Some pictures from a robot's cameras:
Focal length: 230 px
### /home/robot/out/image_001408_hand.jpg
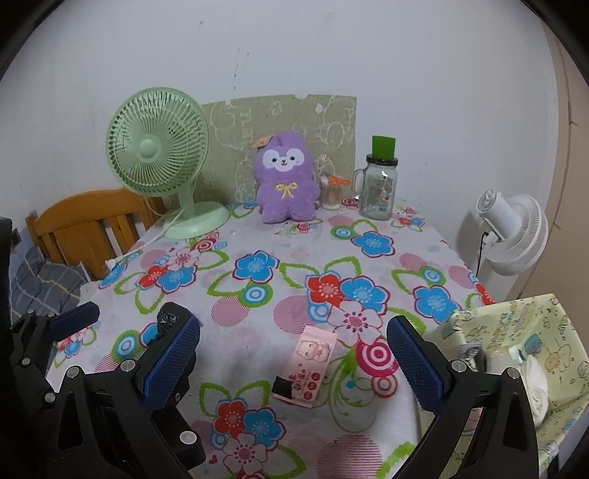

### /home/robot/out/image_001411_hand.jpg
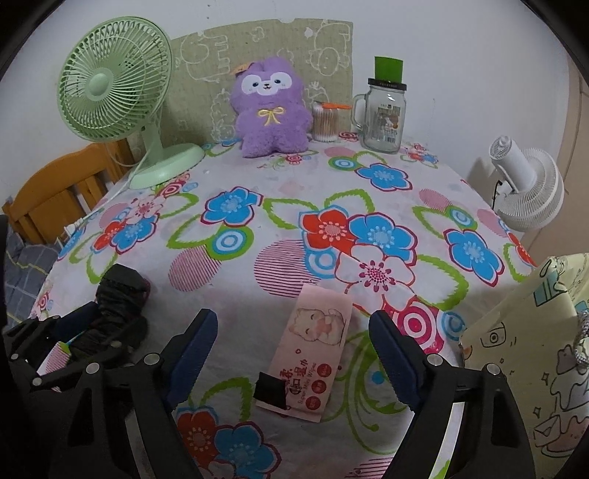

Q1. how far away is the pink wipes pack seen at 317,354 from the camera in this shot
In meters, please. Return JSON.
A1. {"answer_m": 0.128}

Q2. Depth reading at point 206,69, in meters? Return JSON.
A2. {"answer_m": 0.338}

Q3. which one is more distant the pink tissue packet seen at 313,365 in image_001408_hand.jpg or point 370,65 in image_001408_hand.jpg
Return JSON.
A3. {"answer": "point 370,65 in image_001408_hand.jpg"}

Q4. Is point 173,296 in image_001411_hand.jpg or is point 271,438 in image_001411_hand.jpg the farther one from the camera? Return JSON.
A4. {"answer": "point 173,296 in image_001411_hand.jpg"}

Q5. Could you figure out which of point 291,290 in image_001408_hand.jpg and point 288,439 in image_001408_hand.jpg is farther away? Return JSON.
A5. {"answer": "point 291,290 in image_001408_hand.jpg"}

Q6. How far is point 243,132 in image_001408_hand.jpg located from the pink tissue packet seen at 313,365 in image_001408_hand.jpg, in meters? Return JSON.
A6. {"answer_m": 0.530}

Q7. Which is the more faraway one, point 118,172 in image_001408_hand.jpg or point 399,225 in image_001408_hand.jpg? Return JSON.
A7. {"answer": "point 399,225 in image_001408_hand.jpg"}

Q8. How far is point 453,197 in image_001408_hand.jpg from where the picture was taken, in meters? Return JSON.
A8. {"answer_m": 0.593}

